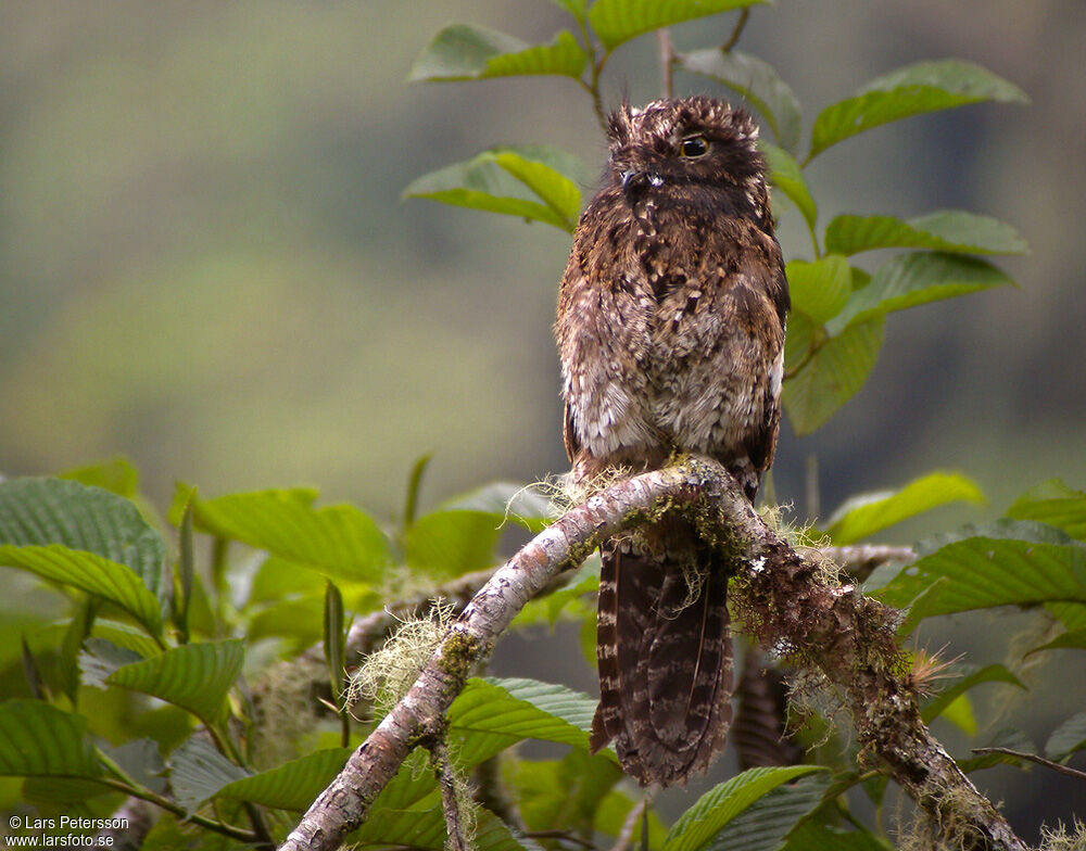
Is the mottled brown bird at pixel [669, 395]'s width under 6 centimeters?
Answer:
No.
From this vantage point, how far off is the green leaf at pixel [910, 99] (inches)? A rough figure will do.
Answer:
30 inches.
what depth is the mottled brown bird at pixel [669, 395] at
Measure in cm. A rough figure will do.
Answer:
70 centimeters.
